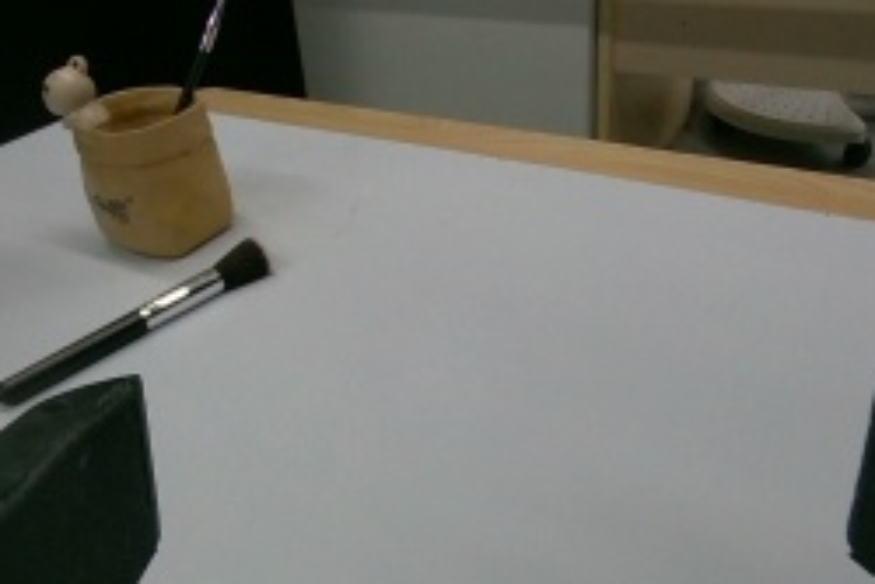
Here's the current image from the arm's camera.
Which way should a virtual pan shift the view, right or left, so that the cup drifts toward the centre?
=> left
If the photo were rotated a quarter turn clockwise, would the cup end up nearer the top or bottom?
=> top
